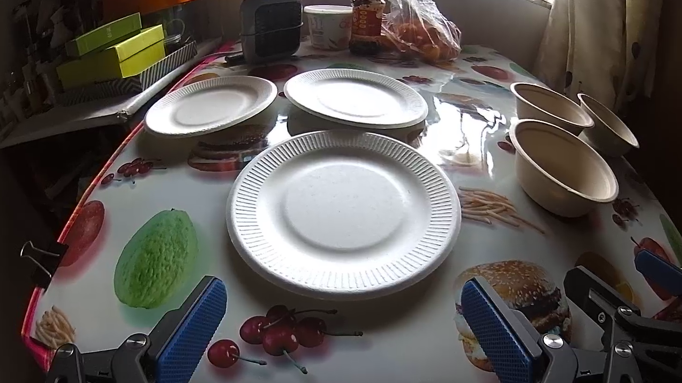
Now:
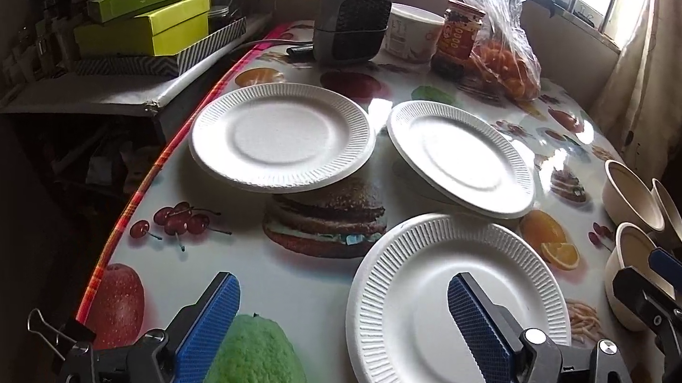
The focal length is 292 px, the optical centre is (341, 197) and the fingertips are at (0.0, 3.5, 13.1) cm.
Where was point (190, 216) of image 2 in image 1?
[141, 164]
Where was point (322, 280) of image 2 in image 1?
[221, 184]
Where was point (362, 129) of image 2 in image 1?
[267, 92]
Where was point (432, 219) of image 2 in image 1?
[308, 135]
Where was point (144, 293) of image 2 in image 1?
[105, 213]
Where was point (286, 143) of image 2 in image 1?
[212, 112]
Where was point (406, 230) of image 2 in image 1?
[284, 143]
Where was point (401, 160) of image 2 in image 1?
[300, 110]
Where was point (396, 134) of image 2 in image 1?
[291, 92]
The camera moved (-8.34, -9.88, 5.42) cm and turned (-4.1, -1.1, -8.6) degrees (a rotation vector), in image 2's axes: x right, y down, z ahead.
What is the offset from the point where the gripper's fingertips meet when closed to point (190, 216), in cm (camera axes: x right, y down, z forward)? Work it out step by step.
In image 1: (141, 164)
Lens distortion: too large to triangulate
Depth ≈ 20.3 cm
Right of the camera ≈ -11.6 cm
Down from the camera ≈ 1.5 cm
Offset = (right, down, depth) - fingertips = (-11.6, 1.5, 20.3) - (0.0, 3.5, 13.1) = (-11.6, -2.0, 7.2) cm
Is that point where the fingertips would close? no
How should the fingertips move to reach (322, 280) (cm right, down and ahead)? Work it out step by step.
In image 1: (221, 184)
Lens distortion: small
Without the rotation = (221, 184) rotated by (4.1, 1.1, 8.6) degrees = (231, 146)
Parallax in y = 146 - 280 = -134 px
Pixels from centre = 146 - 197 = -51 px
Depth = (focal length × move down - pixels from centre × move ahead) / parallax = (292 × (-9.88) - (-51) × 5.42) / (-134) = (-2884.96 - (-276.42)) / (-134) = -2608.54 / (-134) = 19.5 cm
Right of the camera ≈ -1.3 cm
Down from the camera ≈ 5.8 cm
Offset = (right, down, depth) - fingertips = (-1.3, 5.8, 19.5) - (0.0, 3.5, 13.1) = (-1.3, 2.3, 6.4) cm
Is that point where the fingertips would close? no
